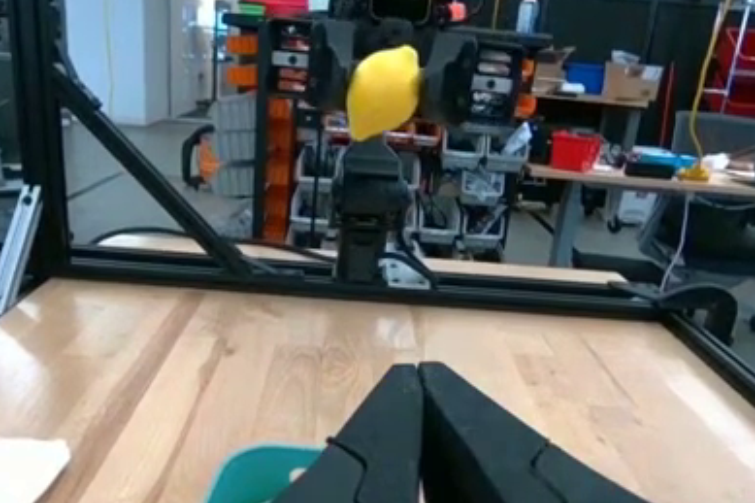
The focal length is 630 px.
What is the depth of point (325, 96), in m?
0.428
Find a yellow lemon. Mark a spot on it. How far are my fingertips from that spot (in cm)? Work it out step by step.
Where the fingertips would meet: at (414, 387), depth ~ 10.9 cm
Yellow lemon: at (383, 92), depth ~ 36.7 cm
Forward = object depth - fingertip depth = 36.7 - 10.9 = 25.8 cm
Right of the fingertips ~ 0.7 cm
Down from the fingertips ~ -12.8 cm
Distance = sqrt(forward**2 + right**2 + down**2) = sqrt(25.8**2 + 0.7**2 + (-12.8)**2) = 28.8 cm
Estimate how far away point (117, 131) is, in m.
0.666
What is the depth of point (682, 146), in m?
2.600
